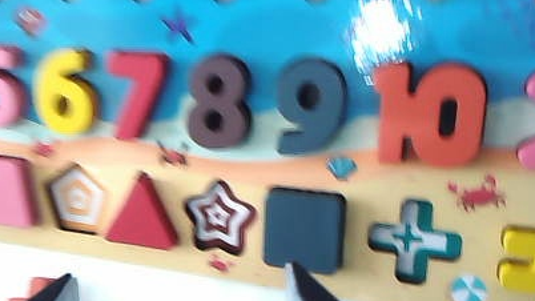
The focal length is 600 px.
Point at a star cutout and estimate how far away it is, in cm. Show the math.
Pixel: (222, 219)
Endpoints: (215, 246), (224, 181)
Size in the image = √((224 - 215)² + (246 - 181)²) = 66 px
True size ≈ 3.0 cm
Distance from the camera = focal length × true size / size in the image = 600 × 3.0 / 66 = 27.3 cm
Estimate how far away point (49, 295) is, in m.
0.092
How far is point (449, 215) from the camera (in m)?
0.237
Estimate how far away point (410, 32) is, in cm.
22.8
